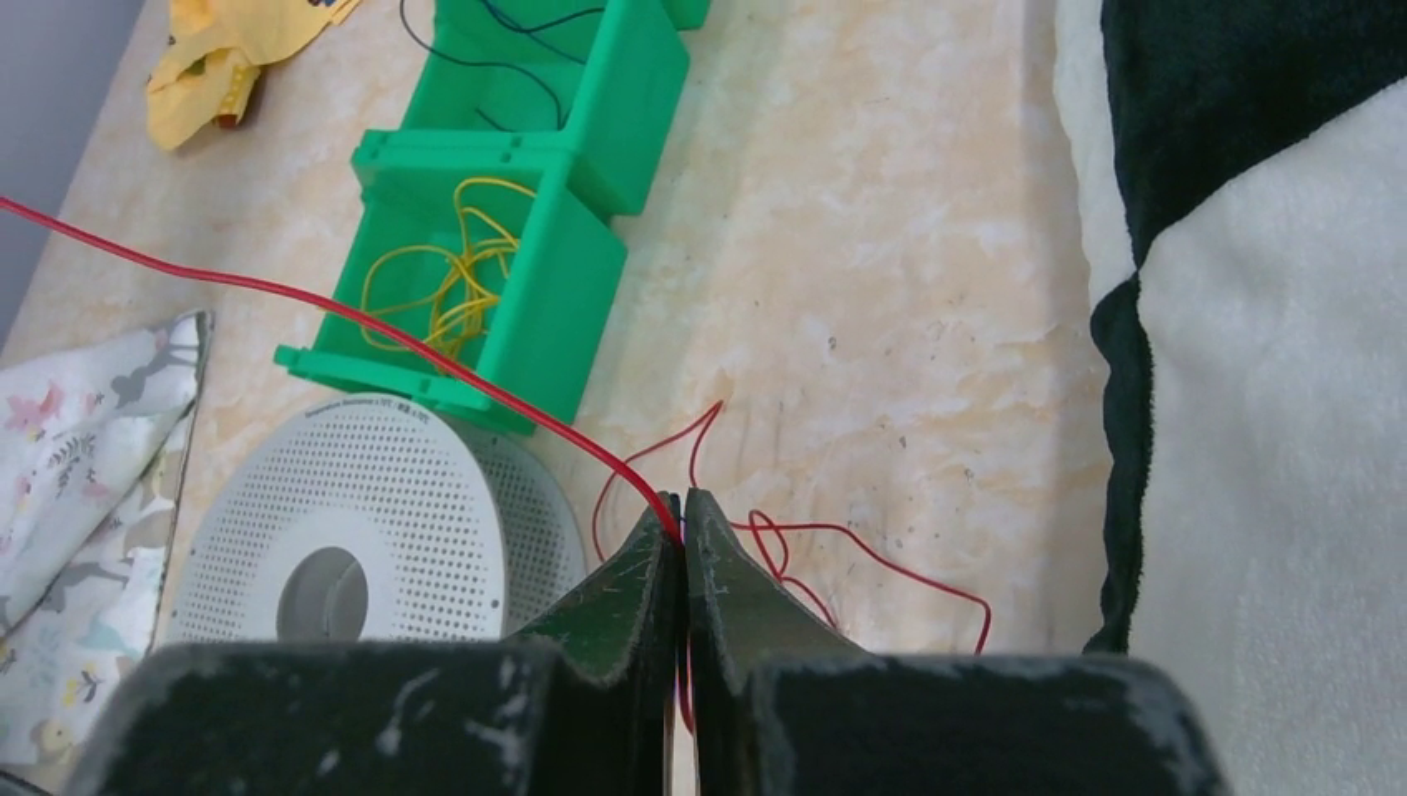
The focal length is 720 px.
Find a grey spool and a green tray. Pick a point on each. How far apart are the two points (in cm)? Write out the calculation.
Grey spool: at (369, 523), depth ~ 31.6 cm
Green tray: at (481, 108), depth ~ 45.9 cm
Offset in the image plane ~ 24.2 cm
Depth offset = 45.9 - 31.6 = 14.3 cm
Total distance = sqrt(offset in the image plane**2 + depth offset**2) = sqrt(24.2**2 + 14.3**2) = 28.1 cm
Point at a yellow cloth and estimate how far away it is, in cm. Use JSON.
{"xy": [261, 37], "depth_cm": 56.2}
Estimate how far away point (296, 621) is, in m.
0.331
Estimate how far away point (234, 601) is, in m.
0.334
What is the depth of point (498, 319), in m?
0.303
